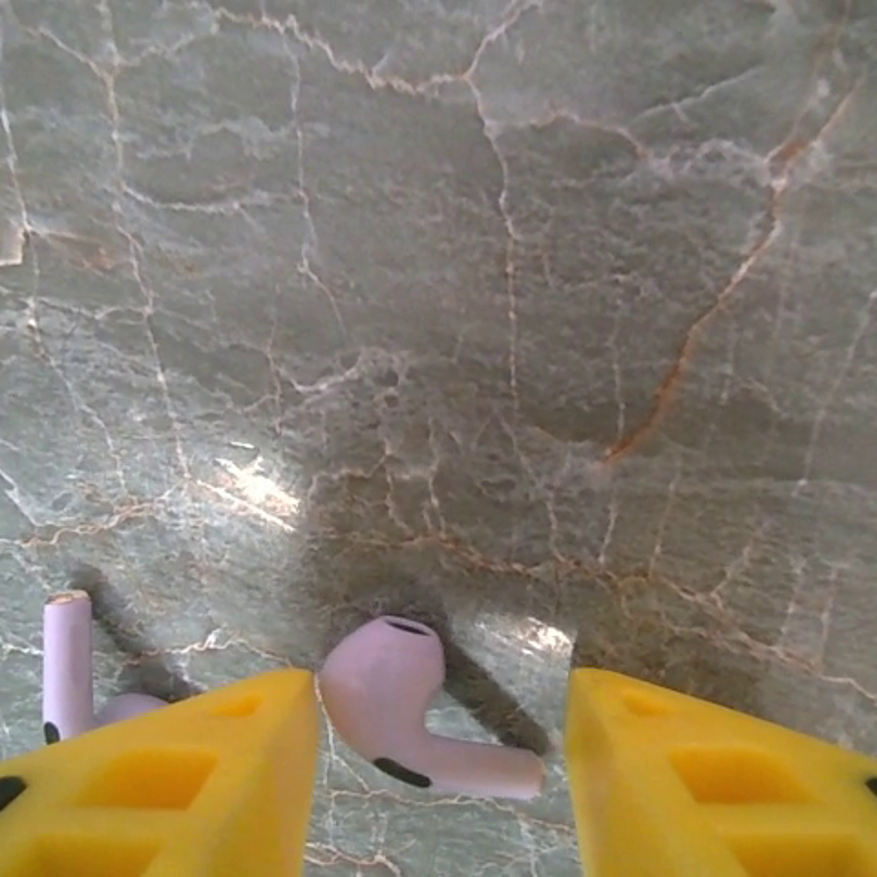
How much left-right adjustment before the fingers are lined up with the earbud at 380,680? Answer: My estimate is 0.7 cm left.
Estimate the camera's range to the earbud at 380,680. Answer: The earbud at 380,680 sits about 8.7 cm away.
